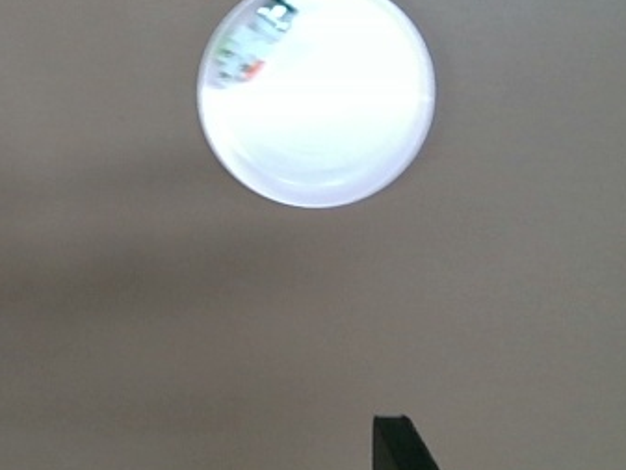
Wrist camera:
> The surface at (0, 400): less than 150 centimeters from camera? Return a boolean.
True
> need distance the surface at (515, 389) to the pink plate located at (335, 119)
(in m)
0.274 meters
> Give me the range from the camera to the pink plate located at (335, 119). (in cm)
59.3 centimeters
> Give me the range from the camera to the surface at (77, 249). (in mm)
631 millimeters
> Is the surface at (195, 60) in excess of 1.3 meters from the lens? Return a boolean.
False
